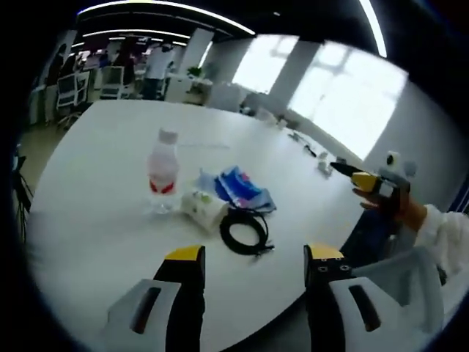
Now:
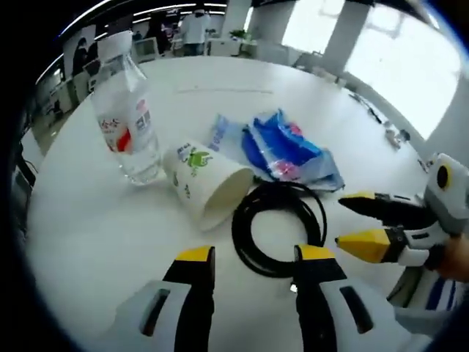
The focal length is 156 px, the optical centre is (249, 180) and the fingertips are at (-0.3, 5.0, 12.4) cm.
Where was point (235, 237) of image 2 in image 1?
[223, 237]
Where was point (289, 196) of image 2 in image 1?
[246, 216]
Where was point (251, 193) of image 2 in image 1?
[227, 215]
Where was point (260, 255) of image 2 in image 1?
[238, 244]
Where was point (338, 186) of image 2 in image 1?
[272, 209]
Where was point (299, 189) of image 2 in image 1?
[251, 212]
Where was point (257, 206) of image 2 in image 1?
[231, 222]
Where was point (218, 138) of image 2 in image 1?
[203, 185]
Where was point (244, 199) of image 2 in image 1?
[224, 218]
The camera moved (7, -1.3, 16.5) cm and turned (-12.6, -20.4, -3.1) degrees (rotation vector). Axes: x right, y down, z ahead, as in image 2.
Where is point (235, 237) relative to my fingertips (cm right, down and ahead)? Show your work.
Match in image 1: (223, 237)
Lens distortion: small
Corrected for the turn = (223, 237) rotated by (12.6, 20.4, 3.1) degrees = (277, 200)
Shift in x = 277 − 235 = 42 px
Pixels from centre = 277 − 249 = 28 px
Depth = (focal length × move right − pixels from centre × move ahead) / shift = (156 × 7 − 28 × 16.5) / 42 = (1092 − 462) / 42 = 630 / 42 = 15.0 cm
Right of the camera ≈ -1.4 cm
Down from the camera ≈ 5.7 cm
From the fingertips = (right, down, depth) − fingertips = (-1.4, 5.7, 15.0) − (-0.3, 5.0, 12.4) = (-1.1, 0.7, 2.6) cm
Between the fingers? no
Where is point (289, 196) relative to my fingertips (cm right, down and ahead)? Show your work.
Match in image 1: (246, 216)
Lens distortion: too large to triangulate
Estimated depth ≈ 19.0 cm
Right of the camera ≈ 5.1 cm
Down from the camera ≈ 2.0 cm
From the fingertips = (right, down, depth) − fingertips = (5.1, 2.0, 19.0) − (-0.3, 5.0, 12.4) = (5.4, -3.0, 6.6) cm
Between the fingers? no
